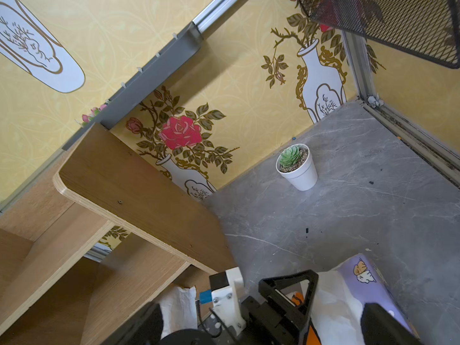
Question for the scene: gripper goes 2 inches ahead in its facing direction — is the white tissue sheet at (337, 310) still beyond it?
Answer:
Yes
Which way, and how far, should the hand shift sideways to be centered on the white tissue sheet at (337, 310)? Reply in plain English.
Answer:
Measured sideways from the fingers, the position of the white tissue sheet at (337, 310) is 4.4 inches to the right.
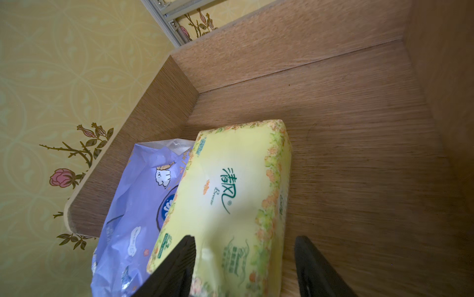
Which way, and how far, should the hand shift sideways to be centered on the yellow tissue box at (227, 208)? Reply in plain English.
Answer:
Measured sideways from the fingers, the position of the yellow tissue box is 0.4 inches to the left.
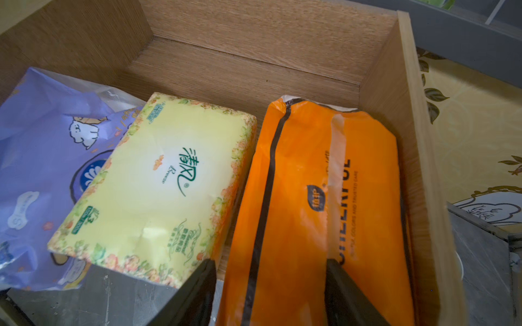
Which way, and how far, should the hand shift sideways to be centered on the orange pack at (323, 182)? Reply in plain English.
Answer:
Measured sideways from the fingers, the position of the orange pack is 1.3 inches to the right.
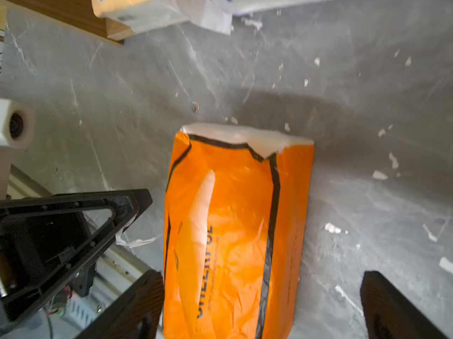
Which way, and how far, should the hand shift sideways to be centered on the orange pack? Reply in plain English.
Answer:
Measured sideways from the fingers, the position of the orange pack is 0.5 inches to the left.
